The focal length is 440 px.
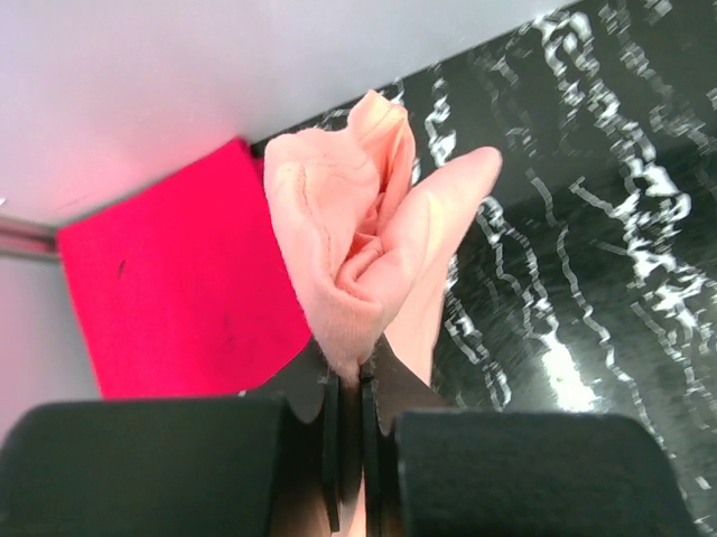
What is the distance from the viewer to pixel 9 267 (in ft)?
1.36

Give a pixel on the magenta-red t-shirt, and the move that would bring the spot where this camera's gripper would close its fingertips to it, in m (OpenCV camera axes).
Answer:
(168, 269), offset (-0.183, -0.023, 0.270)

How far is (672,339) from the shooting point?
347mm

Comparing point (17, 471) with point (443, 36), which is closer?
point (17, 471)

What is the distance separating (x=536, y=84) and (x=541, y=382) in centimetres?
26.2

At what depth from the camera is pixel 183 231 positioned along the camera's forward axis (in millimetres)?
421

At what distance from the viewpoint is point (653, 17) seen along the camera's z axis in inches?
14.78

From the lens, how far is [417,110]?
407 millimetres

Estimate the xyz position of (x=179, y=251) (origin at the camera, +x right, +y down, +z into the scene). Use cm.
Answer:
(-17.4, -2.1, 41.9)

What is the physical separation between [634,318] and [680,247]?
0.07m

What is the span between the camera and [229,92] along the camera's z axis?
13.87 inches

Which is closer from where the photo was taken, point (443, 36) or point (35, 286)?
point (443, 36)

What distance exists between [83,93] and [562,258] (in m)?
0.39

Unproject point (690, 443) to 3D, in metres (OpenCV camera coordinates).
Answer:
(0.258, 0.134, 0.337)

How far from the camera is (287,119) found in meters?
0.42

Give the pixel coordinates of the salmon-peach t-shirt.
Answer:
(359, 235)

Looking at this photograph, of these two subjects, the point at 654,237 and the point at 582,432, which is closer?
the point at 582,432

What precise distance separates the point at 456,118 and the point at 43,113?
0.33 m

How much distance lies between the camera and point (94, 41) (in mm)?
264
